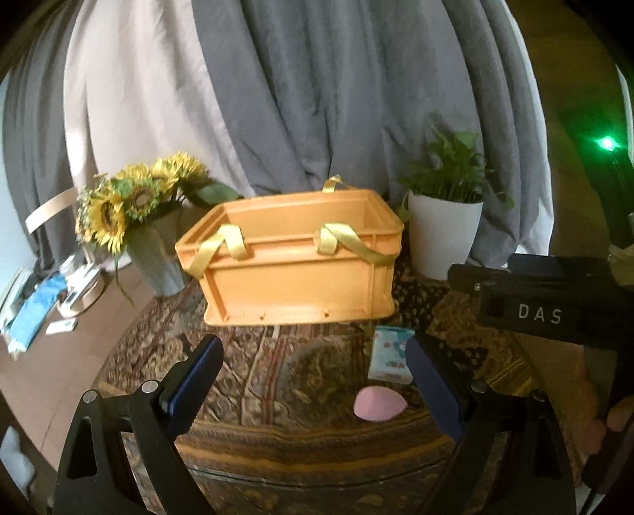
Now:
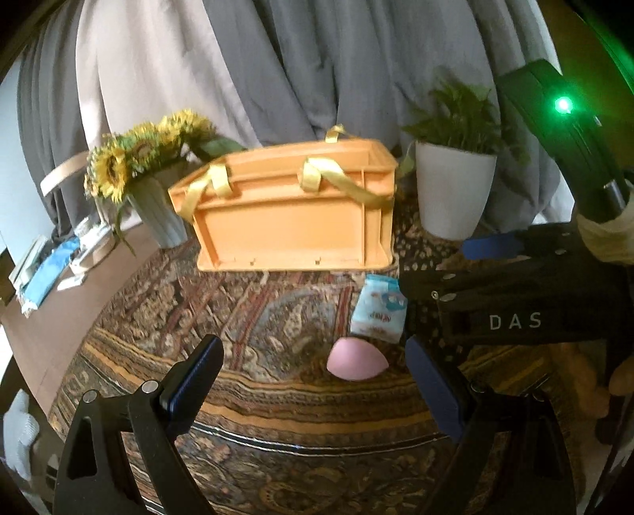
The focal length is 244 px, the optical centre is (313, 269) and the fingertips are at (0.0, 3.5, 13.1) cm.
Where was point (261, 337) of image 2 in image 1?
[286, 391]
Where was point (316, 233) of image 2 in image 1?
[327, 289]
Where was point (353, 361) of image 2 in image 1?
[376, 405]
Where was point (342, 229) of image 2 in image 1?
[352, 284]
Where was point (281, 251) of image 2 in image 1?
[290, 306]
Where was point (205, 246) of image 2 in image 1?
[213, 301]
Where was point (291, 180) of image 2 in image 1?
[306, 243]
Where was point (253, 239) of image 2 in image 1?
[264, 295]
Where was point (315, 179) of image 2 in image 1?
[331, 243]
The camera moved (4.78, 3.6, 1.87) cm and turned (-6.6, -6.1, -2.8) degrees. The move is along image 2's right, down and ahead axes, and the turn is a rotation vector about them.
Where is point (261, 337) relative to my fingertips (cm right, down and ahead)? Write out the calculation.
In image 1: (286, 391)
Lens distortion: small
With the camera's turn undone = (286, 391) rotated by (6.6, 6.1, 2.8) degrees = (308, 356)
Parallax in x = 308 - 261 = 47 px
Pixels from centre = 308 - 313 = -5 px
Depth = (focal length * move right - pixels from centre * move ahead) / parallax = (244 * 4.78 - (-5) * 1.87) / 47 = (1166.32 - (-9.35)) / 47 = 1175.67 / 47 = 25.0 cm
Right of the camera ~ -5.6 cm
Down from the camera ~ 7.4 cm
From the fingertips = (right, down, depth) - fingertips = (-5.6, 7.4, 25.0) - (0.0, 3.5, 13.1) = (-5.6, 3.9, 11.9) cm
If I closed now, would that point be between the fingertips? no
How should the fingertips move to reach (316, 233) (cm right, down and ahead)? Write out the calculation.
In image 1: (327, 289)
Lens distortion: small
With the camera's turn undone = (327, 289) rotated by (6.6, 6.1, 2.8) degrees = (353, 262)
Parallax in x = 353 - 316 = 37 px
Pixels from centre = 353 - 313 = 40 px
Depth = (focal length * move right - pixels from centre * move ahead) / parallax = (244 * 4.78 - 40 * 1.87) / 37 = (1166.32 - 74.8) / 37 = 1091.52 / 37 = 29.5 cm
Right of the camera = (x - centre x) * depth / focal length = (316 - 313) * 29.5 / 244 = 0.4 cm
Down from the camera = (y - centre y) * depth / focal length = (233 - 269) * 29.5 / 244 = -4.4 cm
From the fingertips = (right, down, depth) - fingertips = (0.4, -4.4, 29.5) - (0.0, 3.5, 13.1) = (0.4, -7.9, 16.4) cm
If I closed now, would that point be between the fingertips? no
